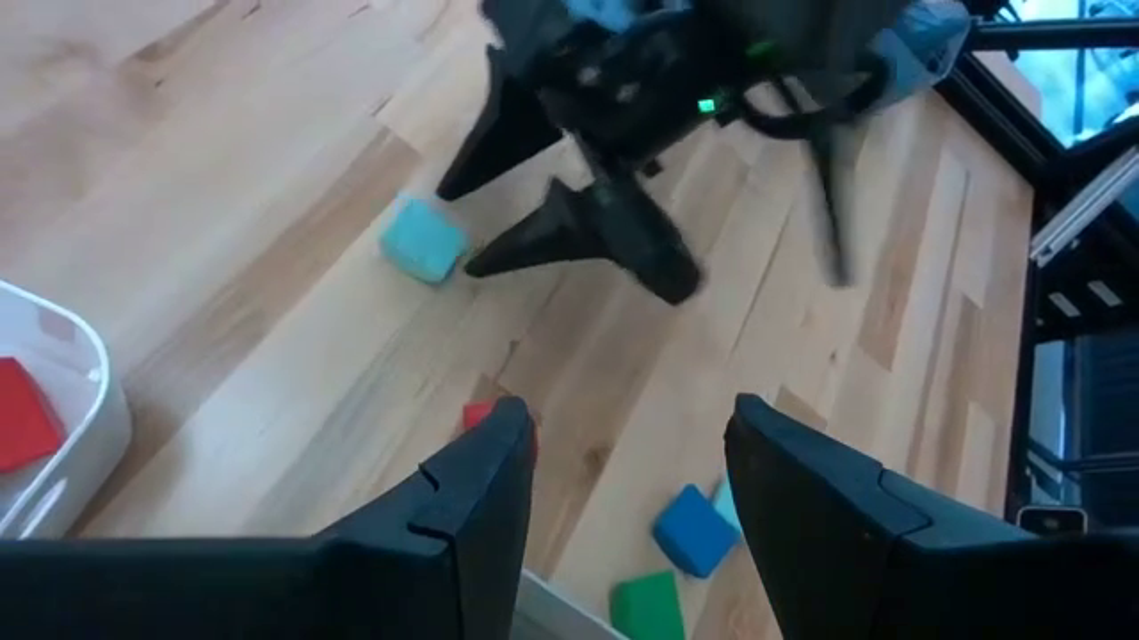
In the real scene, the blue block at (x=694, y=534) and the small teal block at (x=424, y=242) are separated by 20.6cm, point to point.
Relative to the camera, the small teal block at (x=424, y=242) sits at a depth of 29.1cm.
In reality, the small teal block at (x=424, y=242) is 3.6cm wide.
